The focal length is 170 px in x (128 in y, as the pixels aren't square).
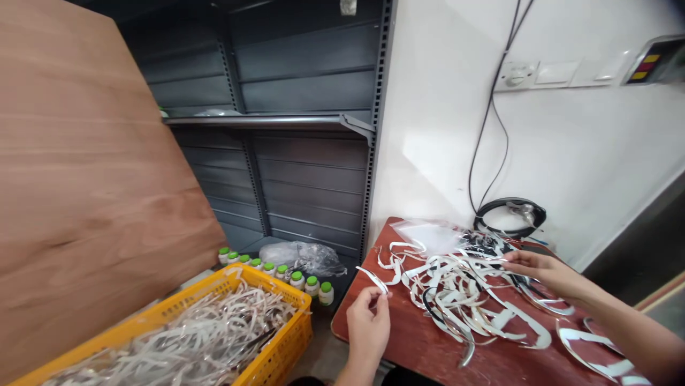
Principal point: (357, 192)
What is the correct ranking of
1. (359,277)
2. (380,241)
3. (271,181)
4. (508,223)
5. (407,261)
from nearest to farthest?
(359,277) < (407,261) < (380,241) < (508,223) < (271,181)

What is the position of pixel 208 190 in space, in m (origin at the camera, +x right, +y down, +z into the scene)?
(-1.056, -0.022, 1.198)

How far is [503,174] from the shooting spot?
608 millimetres

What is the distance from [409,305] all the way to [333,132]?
690 mm

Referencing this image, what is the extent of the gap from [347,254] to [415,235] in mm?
522

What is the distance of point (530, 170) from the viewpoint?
0.58m

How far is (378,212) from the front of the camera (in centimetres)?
86.8

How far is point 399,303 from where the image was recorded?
0.38 m

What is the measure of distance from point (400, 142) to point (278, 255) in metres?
0.94

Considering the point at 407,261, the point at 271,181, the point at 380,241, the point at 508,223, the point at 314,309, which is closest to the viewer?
the point at 407,261

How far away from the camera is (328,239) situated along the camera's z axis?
3.336ft

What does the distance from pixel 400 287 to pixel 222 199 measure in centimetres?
133.9

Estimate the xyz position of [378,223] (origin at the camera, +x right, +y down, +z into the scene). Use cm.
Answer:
(11.3, 21.8, 91.3)

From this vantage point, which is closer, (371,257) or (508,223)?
(371,257)

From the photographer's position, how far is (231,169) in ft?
3.31

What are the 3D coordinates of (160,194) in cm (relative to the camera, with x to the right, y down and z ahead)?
(-80.7, 0.9, 69.3)

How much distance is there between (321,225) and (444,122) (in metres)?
0.88

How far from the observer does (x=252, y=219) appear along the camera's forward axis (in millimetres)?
1202

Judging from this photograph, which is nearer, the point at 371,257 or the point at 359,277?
the point at 359,277

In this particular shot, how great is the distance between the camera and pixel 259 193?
105.9 centimetres

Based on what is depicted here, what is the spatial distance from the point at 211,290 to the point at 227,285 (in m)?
0.07

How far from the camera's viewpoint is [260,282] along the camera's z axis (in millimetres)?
716

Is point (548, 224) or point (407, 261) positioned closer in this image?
point (407, 261)
